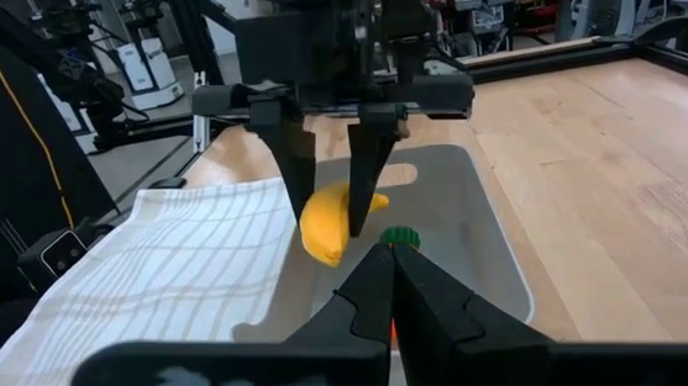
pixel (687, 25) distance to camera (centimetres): 60
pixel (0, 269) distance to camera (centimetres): 68
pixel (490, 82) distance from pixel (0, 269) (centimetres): 88
